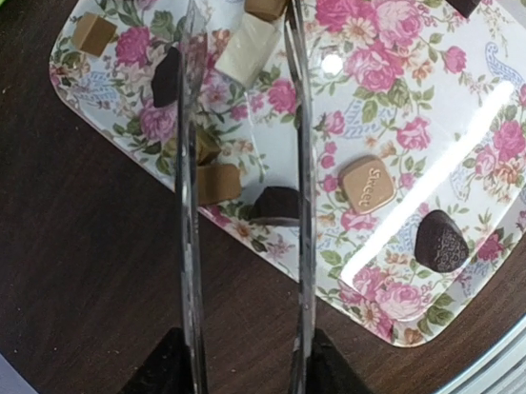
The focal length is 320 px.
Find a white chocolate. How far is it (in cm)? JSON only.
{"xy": [246, 54], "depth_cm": 14.9}
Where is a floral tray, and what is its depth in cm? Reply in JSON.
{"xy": [423, 88], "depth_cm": 14.7}
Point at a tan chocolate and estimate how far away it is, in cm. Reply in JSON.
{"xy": [369, 187], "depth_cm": 15.2}
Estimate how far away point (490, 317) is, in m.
0.163
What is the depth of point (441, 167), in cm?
15.2
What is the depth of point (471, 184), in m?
0.149
